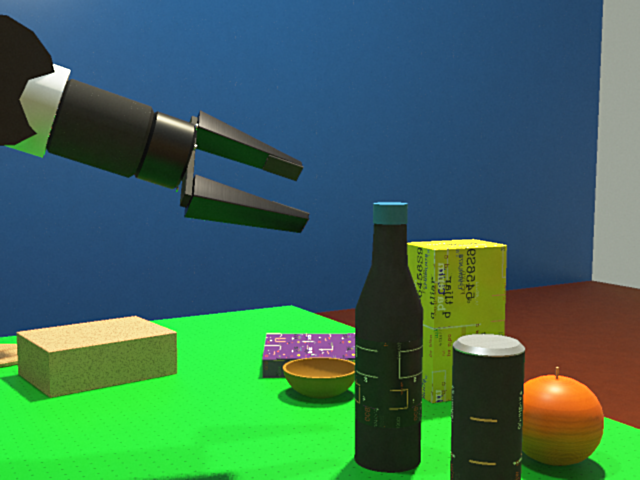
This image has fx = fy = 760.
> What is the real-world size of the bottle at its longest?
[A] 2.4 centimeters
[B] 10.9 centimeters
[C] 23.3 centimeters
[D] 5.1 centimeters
[C] 23.3 centimeters
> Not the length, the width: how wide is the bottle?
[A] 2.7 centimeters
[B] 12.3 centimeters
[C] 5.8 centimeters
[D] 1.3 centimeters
[C] 5.8 centimeters
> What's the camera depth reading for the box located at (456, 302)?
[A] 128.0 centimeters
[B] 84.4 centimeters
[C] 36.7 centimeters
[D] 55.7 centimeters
[B] 84.4 centimeters
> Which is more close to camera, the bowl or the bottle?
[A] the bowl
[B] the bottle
[B] the bottle
